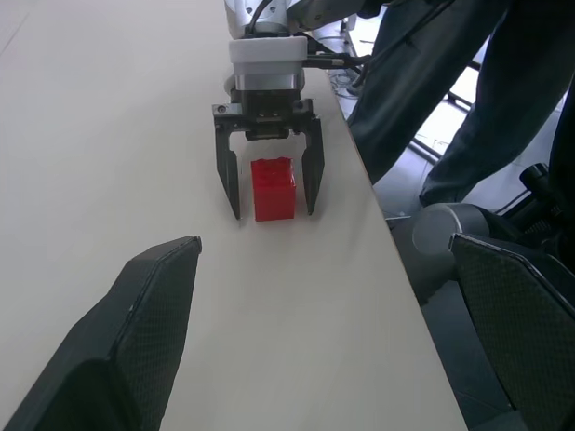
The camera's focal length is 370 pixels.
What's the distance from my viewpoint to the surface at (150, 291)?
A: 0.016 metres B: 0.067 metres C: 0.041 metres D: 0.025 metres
B: 0.067 metres
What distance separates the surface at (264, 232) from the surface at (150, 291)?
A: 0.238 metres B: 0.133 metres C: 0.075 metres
A: 0.238 metres
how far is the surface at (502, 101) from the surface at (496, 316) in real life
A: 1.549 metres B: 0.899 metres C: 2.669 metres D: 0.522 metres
B: 0.899 metres
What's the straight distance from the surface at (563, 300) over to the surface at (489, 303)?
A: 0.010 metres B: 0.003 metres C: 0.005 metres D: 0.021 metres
D: 0.021 metres
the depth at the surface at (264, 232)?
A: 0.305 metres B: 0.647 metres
A: 0.305 metres
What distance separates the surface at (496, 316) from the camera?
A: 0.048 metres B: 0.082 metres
B: 0.082 metres
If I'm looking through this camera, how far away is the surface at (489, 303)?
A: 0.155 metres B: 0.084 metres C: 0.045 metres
B: 0.084 metres
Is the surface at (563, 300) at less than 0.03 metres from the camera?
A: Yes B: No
B: No
